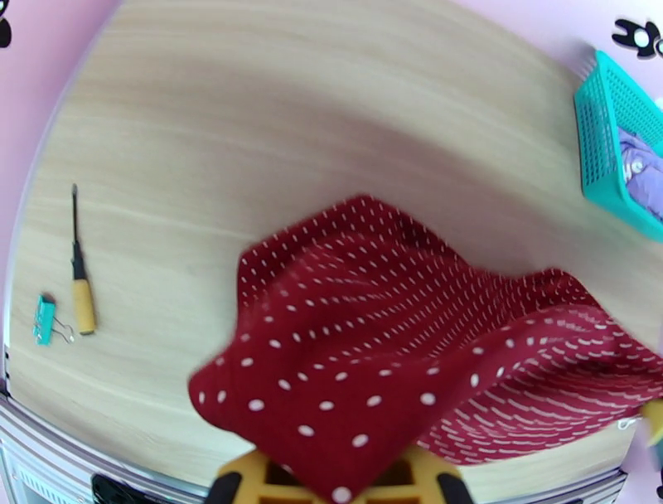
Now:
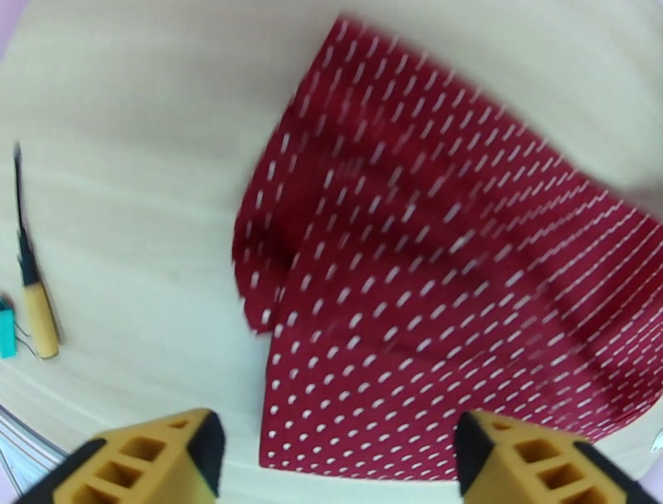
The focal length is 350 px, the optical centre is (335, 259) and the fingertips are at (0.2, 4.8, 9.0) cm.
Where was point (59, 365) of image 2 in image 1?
[90, 346]
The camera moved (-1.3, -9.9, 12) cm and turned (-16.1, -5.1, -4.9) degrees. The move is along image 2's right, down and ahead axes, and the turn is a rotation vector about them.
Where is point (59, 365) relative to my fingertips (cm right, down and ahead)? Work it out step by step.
Same point in image 1: (90, 346)
Lens distortion: too large to triangulate
Depth by eye: about 19.6 cm
Right of the camera: about -22.1 cm
Down from the camera: about 8.4 cm
Offset = (right, down, depth) - fingertips = (-22.1, 8.4, 19.6) - (0.2, 4.8, 9.0) = (-22.3, 3.6, 10.6) cm
Would the fingertips close on that exact spot? no
